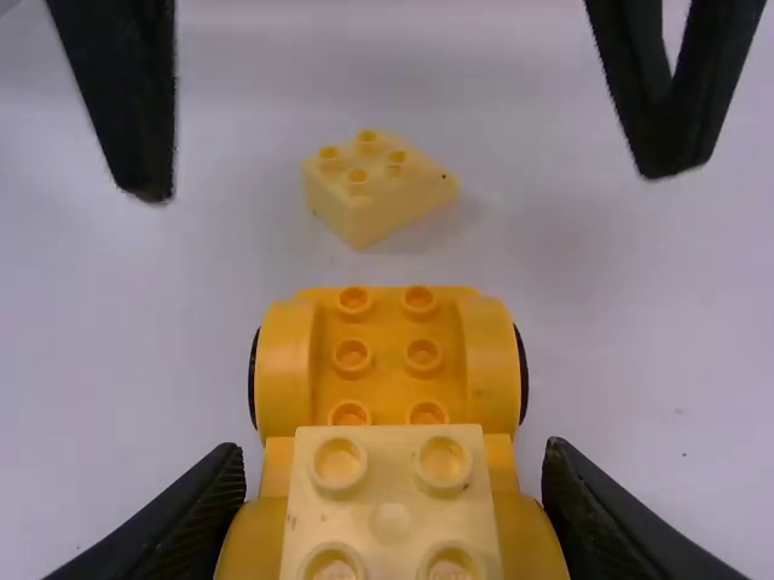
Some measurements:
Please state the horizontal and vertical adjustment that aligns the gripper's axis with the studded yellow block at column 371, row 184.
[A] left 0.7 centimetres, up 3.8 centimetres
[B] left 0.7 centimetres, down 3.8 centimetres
A
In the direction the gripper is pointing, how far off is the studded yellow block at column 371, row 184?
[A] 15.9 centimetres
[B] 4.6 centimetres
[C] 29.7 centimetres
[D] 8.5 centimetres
D
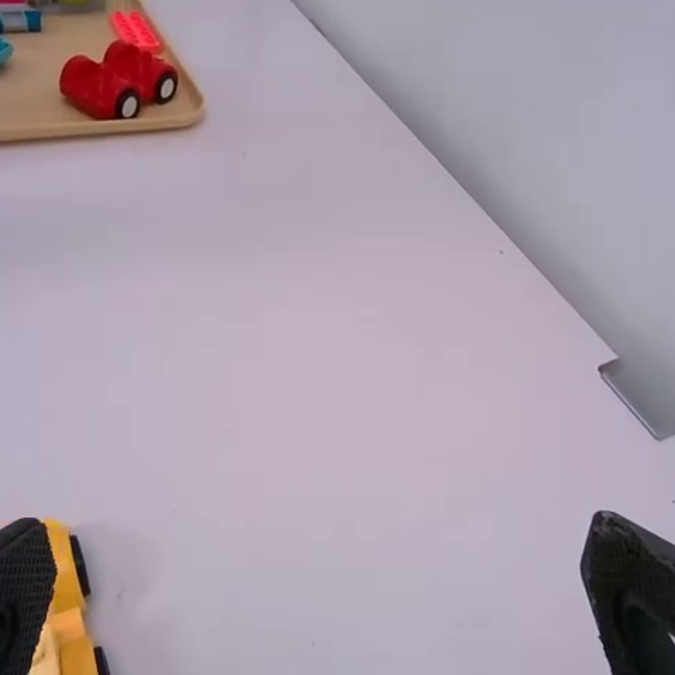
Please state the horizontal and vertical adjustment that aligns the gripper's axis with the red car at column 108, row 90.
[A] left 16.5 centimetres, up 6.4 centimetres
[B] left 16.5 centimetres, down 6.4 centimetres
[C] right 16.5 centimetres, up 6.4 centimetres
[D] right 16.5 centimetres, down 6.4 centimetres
A
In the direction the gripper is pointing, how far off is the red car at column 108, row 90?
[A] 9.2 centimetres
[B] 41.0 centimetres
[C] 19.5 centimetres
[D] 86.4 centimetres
B
